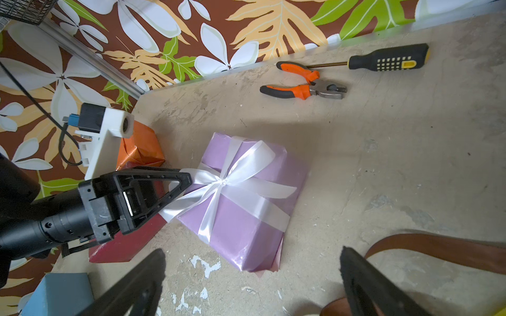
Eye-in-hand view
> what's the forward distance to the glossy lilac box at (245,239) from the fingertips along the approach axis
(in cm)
7.3 cm
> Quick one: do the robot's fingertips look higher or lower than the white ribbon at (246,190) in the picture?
lower
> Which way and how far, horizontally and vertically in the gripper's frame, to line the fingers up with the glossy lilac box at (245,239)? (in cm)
0.8 cm to the left / 7.3 cm down
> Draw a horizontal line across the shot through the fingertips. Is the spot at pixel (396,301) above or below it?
below
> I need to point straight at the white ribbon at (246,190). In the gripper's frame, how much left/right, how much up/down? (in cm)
0.7 cm to the left / 3.7 cm down
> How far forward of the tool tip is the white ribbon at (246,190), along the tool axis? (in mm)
107 mm
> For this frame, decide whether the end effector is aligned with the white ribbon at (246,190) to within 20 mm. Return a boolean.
false
